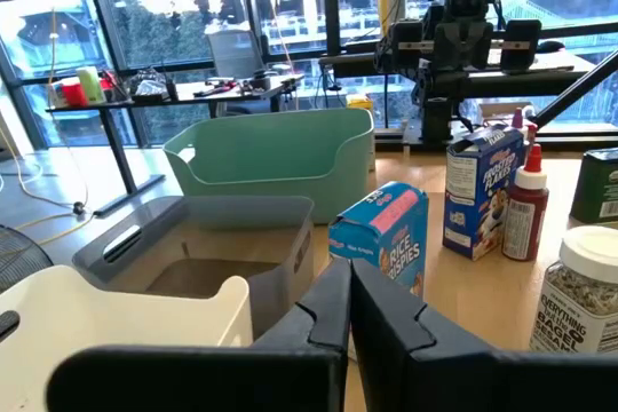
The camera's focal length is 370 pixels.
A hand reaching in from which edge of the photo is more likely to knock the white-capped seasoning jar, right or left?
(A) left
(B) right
(B) right
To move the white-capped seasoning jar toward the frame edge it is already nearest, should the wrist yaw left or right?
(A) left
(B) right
(A) left
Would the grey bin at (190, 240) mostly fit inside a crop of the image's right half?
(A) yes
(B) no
(B) no
